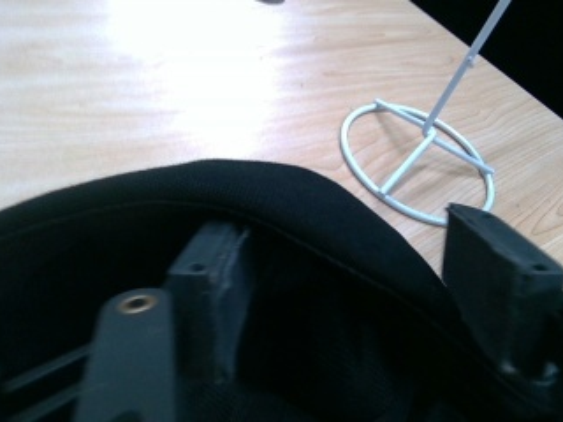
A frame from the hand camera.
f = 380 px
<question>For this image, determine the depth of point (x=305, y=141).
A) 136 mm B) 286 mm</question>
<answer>B</answer>
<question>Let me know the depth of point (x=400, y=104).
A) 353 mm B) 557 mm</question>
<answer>A</answer>
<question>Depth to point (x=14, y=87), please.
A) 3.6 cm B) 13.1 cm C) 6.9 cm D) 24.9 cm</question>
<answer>D</answer>
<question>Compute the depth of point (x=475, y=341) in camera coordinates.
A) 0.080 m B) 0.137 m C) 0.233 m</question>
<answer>A</answer>
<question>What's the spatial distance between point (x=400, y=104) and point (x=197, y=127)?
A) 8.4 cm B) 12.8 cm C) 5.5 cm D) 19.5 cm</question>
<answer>D</answer>
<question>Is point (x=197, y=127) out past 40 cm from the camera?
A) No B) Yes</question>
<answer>A</answer>
